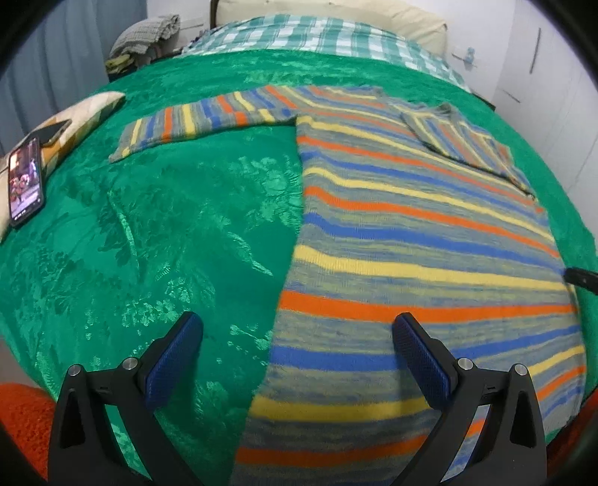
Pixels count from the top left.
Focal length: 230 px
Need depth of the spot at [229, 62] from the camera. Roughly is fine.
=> Roughly 0.49 meters.
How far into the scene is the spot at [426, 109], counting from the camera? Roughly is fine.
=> That's 0.31 meters.
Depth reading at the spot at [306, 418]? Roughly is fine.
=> It's 0.08 meters away.
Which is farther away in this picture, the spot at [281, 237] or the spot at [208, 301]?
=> The spot at [281, 237] is the farther one.
